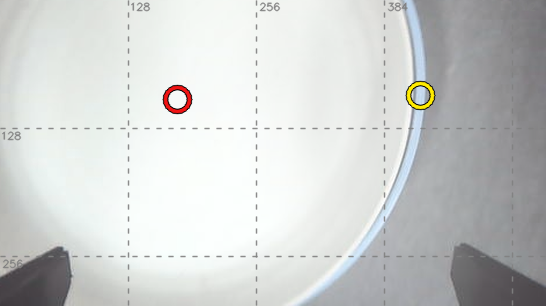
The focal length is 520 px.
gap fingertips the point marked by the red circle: 140 millimeters
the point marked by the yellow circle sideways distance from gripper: right: 61 millimeters
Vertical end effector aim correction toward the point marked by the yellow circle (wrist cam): up
